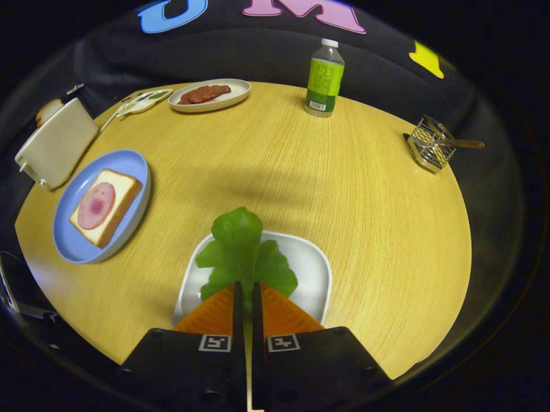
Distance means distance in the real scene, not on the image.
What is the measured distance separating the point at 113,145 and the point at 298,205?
0.42 metres

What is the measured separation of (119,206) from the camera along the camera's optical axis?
17.4 centimetres

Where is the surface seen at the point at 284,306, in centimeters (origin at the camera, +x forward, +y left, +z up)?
(10.5, -0.8, -7.4)

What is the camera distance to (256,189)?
0.771ft

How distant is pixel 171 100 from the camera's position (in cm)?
34.4

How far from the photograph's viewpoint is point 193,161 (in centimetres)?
26.1

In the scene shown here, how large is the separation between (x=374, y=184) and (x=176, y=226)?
0.28 metres

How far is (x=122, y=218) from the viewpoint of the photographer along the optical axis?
0.18 metres

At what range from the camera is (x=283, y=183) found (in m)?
0.24

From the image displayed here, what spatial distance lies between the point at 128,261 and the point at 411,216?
1.289ft

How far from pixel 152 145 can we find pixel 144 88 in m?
0.64

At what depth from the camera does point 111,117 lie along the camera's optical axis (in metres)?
0.35

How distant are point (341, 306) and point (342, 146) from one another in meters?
0.27

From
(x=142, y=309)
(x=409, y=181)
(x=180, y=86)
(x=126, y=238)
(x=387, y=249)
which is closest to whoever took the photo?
(x=142, y=309)

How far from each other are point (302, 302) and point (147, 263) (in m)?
0.18

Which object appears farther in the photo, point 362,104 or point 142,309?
point 362,104

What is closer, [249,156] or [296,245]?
[296,245]

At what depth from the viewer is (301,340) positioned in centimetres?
6.2

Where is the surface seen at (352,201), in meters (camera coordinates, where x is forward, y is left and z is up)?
(0.233, -0.101, 0.007)

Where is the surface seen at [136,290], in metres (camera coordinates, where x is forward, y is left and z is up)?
(0.151, 0.156, -0.112)

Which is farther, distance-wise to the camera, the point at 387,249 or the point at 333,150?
the point at 333,150

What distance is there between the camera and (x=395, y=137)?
1.112 feet

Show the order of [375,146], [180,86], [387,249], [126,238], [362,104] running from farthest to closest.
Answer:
[180,86]
[362,104]
[375,146]
[387,249]
[126,238]
